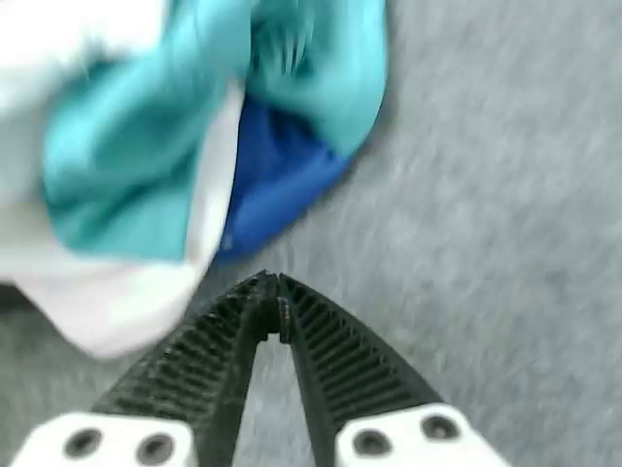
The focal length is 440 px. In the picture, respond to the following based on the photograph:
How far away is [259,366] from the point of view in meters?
0.18

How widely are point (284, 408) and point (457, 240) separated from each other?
105mm

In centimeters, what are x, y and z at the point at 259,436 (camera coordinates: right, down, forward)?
(-1.8, 8.0, 17.1)

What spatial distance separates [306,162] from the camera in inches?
7.30

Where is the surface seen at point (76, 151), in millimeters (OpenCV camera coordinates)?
(-65, -22, 126)

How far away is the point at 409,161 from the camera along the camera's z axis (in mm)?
213

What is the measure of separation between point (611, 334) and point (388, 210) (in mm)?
112

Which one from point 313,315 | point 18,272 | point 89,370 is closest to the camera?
point 313,315

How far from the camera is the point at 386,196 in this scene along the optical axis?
20.6 cm

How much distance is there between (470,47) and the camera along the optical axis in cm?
23.9

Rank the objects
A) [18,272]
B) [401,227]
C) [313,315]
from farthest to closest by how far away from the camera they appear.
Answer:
[401,227], [18,272], [313,315]

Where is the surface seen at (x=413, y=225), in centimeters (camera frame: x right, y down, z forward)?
(4.9, -0.1, 20.2)

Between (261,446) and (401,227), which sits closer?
(261,446)

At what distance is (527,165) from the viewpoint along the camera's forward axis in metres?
0.22

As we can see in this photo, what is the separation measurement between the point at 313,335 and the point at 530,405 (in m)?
0.13

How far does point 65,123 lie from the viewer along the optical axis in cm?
12.6

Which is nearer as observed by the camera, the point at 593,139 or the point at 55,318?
the point at 55,318

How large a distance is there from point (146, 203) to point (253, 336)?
6.8 centimetres

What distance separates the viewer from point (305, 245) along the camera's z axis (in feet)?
0.64

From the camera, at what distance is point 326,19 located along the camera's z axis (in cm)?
18.0

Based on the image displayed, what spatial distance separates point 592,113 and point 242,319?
0.22m

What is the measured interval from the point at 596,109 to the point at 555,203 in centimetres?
6.3
